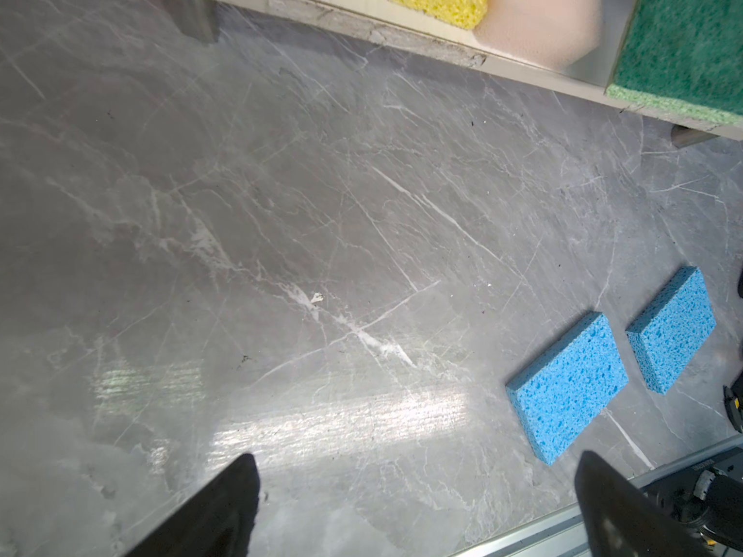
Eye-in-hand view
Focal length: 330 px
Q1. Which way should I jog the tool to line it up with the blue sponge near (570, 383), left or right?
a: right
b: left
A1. a

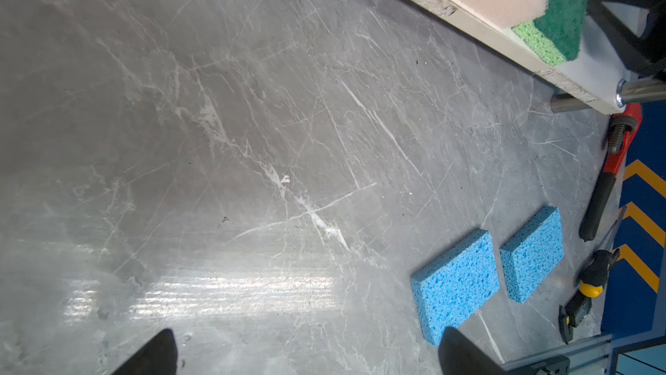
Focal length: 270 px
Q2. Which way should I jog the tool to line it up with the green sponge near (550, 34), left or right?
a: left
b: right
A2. b

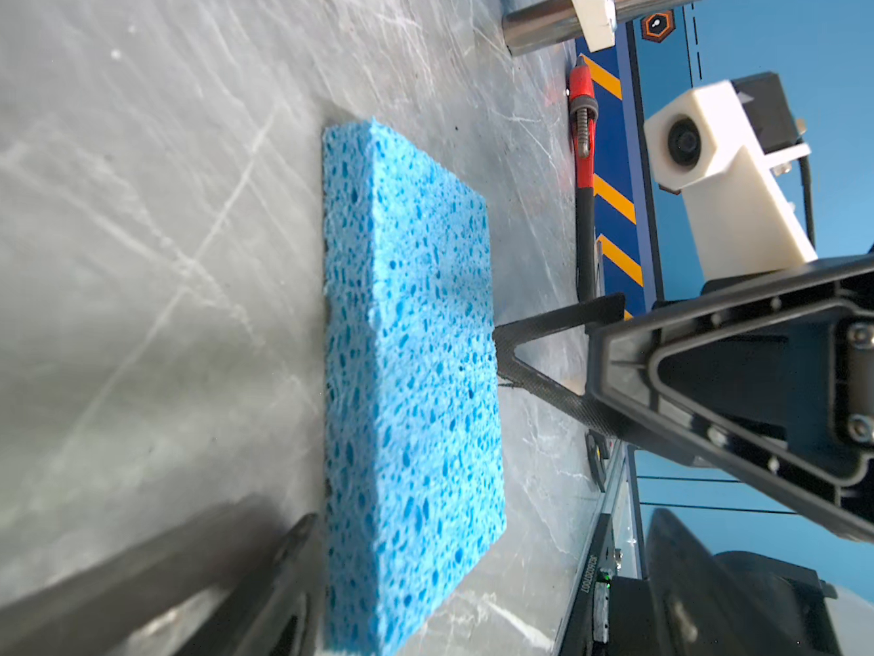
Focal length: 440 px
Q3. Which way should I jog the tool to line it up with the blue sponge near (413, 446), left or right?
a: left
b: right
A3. a

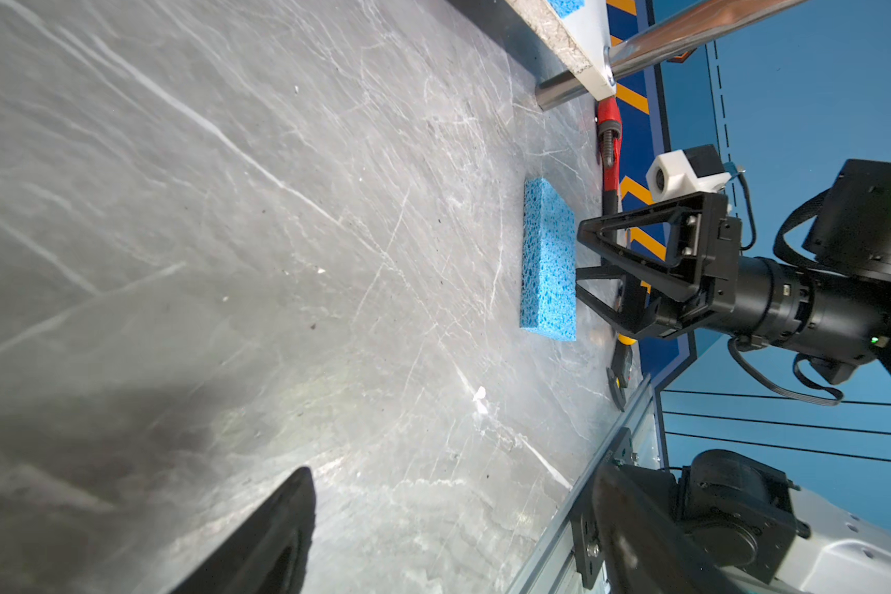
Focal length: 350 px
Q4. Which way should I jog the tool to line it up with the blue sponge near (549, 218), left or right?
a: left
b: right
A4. b

